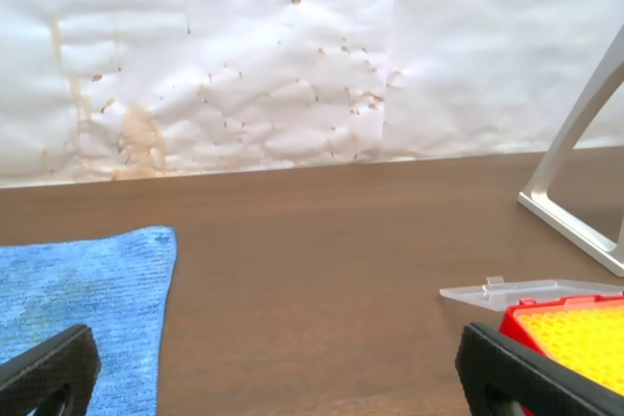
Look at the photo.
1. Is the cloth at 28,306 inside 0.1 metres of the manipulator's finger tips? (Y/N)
N
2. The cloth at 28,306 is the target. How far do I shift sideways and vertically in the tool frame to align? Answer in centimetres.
23.9 to the left; 16.3 down
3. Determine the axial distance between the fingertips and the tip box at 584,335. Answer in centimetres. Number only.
12.1
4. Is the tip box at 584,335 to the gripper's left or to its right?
right
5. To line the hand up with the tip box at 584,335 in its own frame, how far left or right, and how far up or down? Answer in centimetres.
19.7 to the right; 10.6 down
